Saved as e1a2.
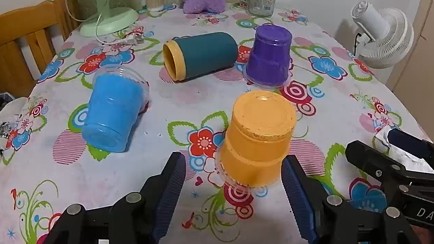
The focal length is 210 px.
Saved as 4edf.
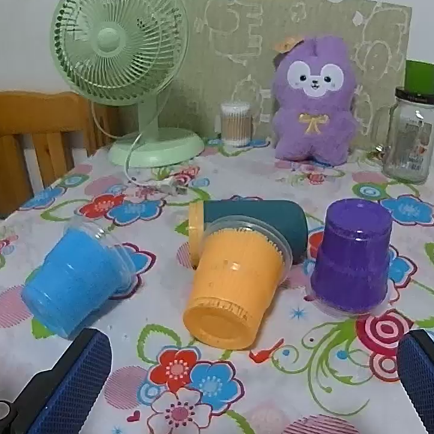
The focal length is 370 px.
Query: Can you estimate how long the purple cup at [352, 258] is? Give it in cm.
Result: 9.1 cm.
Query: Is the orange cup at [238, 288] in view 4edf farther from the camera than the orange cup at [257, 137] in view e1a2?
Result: Yes.
